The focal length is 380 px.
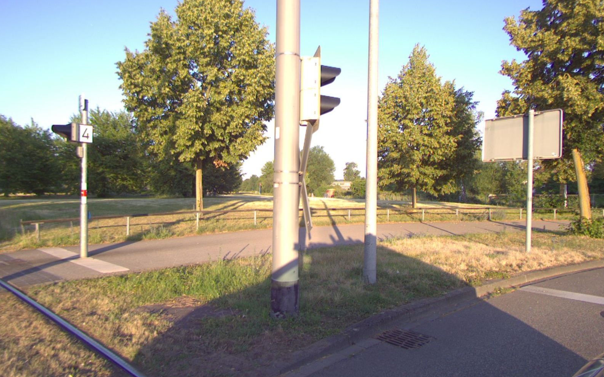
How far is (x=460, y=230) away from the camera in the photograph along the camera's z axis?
1500 cm

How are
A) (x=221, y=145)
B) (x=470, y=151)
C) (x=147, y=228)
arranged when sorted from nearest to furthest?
(x=147, y=228), (x=221, y=145), (x=470, y=151)

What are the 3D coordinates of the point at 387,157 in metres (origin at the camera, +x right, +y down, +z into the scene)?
(4.56, -1.60, 20.87)

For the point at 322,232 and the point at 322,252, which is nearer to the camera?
the point at 322,252

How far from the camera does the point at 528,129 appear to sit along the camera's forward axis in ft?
32.3

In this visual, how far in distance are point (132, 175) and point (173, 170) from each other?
431cm

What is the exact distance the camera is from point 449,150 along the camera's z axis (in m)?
19.7

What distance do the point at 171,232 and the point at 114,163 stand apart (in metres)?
30.7

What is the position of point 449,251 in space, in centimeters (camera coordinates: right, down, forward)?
(332, 137, 880)

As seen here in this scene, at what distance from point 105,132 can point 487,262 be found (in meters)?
40.1

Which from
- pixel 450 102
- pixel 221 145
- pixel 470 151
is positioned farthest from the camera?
pixel 470 151

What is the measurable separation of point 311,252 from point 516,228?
37.8ft

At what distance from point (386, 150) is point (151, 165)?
26.2m

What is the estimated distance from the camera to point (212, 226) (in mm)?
12973

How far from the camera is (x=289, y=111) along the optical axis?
4477mm

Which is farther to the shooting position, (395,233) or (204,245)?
(395,233)

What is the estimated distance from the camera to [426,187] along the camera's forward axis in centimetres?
2107

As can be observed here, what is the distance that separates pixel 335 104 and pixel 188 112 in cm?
889

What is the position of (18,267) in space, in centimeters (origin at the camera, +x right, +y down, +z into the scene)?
(-546, 146, 692)

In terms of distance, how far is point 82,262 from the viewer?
7.36m

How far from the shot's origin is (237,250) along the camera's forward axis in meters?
9.25

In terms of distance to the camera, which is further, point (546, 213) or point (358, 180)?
point (358, 180)

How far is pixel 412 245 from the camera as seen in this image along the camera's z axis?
9.85 metres
